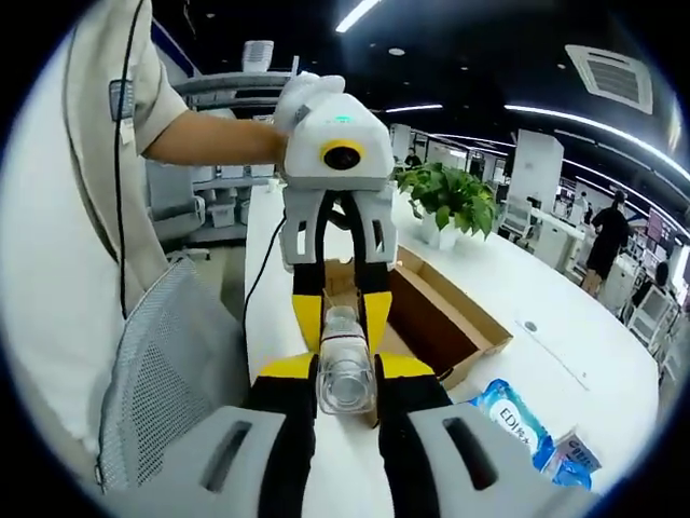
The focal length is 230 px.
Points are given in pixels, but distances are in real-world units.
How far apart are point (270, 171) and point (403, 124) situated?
528.1cm

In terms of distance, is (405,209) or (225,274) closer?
(405,209)

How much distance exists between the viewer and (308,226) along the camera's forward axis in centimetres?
16.5

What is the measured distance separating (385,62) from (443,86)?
140.9 centimetres

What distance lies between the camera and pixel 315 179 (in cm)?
15.3

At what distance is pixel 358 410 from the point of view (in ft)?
0.295

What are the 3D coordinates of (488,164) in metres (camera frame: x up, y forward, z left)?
(2.398, 4.812, -3.791)

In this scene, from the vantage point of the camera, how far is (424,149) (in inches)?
225.59

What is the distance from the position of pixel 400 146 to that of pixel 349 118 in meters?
6.785

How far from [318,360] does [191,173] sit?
8.038 ft

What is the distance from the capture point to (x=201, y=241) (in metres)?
2.094

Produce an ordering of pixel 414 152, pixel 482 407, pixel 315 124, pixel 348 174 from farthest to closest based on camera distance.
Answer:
pixel 414 152 → pixel 482 407 → pixel 348 174 → pixel 315 124

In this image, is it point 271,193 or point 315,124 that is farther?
point 271,193

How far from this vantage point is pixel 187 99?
6.722 feet

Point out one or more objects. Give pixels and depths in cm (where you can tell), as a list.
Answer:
- potted plant (447, 195): 64.4 cm
- bottle (345, 372): 9.4 cm
- tissue pack (512, 414)
- brown shoe box (453, 313)
- smaller blue packet (571, 454)

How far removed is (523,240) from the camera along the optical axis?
2544 millimetres

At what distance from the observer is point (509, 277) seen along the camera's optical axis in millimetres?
610

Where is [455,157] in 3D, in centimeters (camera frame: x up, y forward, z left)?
(264.9, 522.5, -296.2)
